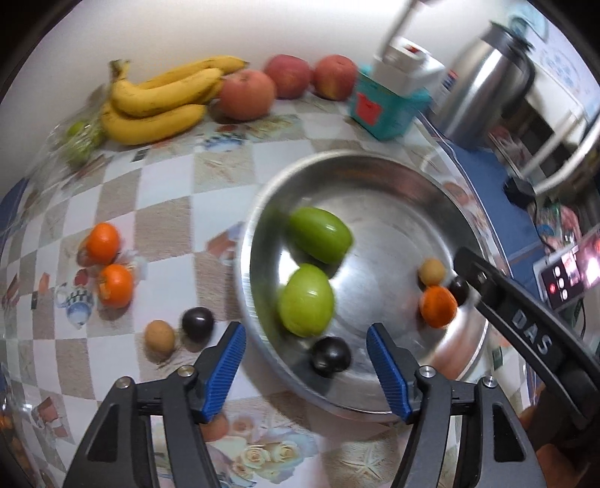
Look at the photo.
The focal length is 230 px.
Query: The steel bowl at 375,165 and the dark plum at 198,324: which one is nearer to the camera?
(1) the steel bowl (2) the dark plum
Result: 2
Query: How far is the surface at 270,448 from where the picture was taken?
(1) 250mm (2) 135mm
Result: 2
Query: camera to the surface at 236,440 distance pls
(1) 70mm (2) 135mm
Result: 2
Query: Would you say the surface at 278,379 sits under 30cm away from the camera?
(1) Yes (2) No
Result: 1
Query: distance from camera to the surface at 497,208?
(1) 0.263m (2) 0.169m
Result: 1
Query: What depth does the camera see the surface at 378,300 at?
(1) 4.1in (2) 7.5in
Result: 2
